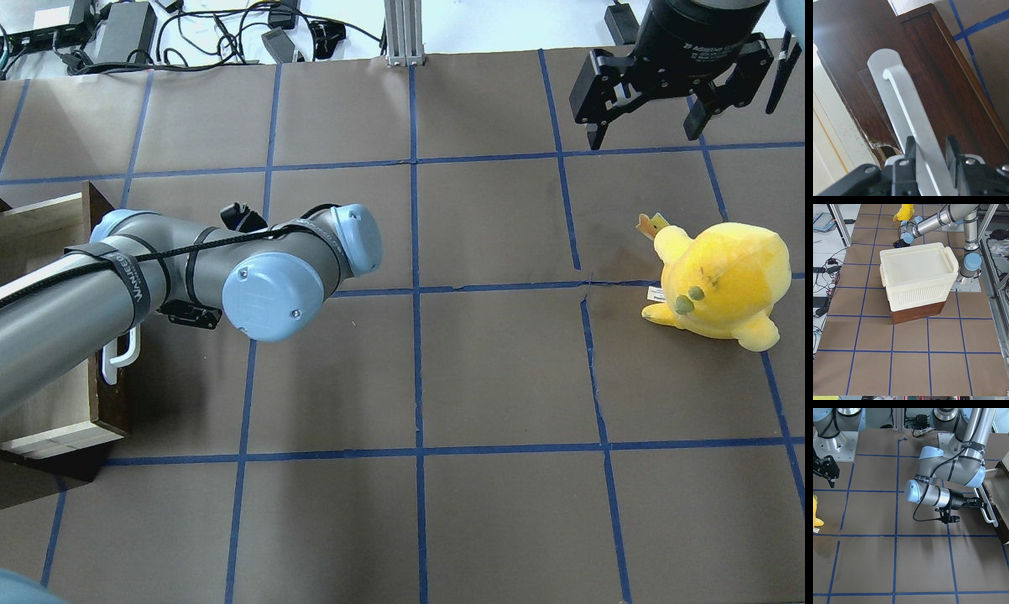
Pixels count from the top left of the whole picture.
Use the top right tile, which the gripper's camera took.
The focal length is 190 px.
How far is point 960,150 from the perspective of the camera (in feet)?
0.412

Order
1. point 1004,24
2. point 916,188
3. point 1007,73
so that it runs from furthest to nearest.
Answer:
point 1007,73 > point 1004,24 > point 916,188

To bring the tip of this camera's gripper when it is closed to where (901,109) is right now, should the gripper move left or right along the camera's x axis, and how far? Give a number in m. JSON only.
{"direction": "left", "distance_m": 0.025}

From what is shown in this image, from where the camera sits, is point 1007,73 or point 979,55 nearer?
point 1007,73

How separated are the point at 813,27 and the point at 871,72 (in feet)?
0.232

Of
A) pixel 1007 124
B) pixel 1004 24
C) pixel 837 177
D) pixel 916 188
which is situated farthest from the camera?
pixel 1007 124

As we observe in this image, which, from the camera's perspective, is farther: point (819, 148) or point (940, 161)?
point (819, 148)

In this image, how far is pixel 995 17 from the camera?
22.6 cm

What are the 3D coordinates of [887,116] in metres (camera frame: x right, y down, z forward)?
(-0.022, 0.017, 0.176)

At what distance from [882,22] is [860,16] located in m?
0.021

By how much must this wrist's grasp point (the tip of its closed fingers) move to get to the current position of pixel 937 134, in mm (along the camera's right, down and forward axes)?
(24, 18, 136)

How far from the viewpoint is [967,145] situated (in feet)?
0.990

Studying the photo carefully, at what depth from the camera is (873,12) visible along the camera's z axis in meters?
0.190

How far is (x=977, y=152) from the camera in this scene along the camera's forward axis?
30.3 centimetres

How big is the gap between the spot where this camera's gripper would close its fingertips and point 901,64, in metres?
0.072

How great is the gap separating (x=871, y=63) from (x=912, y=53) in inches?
1.89

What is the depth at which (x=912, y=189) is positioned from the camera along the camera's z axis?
8.0cm

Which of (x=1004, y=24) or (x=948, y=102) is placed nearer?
(x=1004, y=24)

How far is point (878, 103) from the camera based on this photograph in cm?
17.4

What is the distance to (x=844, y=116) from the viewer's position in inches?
11.32

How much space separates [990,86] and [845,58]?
22.2cm

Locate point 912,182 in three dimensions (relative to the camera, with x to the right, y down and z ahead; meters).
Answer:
(0.001, 0.037, 0.084)

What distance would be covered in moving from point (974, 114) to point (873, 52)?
0.664 feet

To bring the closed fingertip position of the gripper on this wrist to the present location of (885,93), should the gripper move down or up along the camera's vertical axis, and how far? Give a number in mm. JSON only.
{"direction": "up", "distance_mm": 42}

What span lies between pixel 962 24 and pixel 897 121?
0.201 m

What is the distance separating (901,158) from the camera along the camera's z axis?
0.116 m

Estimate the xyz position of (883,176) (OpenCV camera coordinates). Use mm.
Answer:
(-15, 43, 106)
